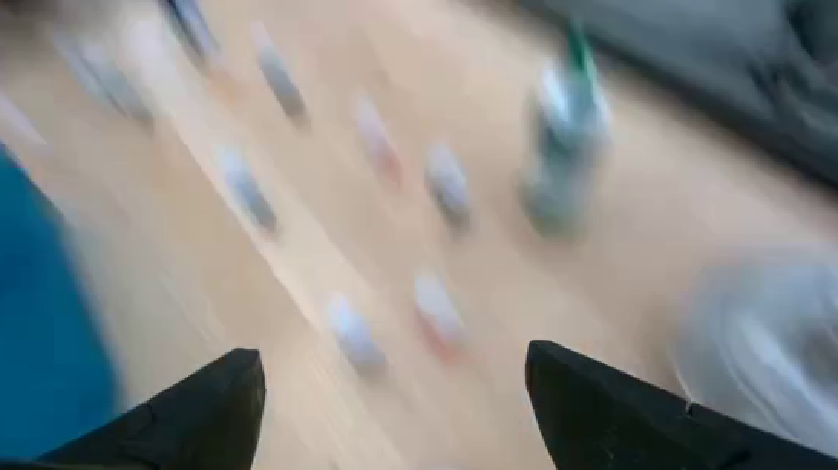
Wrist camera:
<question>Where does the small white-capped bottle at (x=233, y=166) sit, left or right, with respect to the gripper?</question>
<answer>left</answer>
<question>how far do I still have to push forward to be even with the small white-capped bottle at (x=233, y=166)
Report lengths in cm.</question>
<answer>29.8</answer>
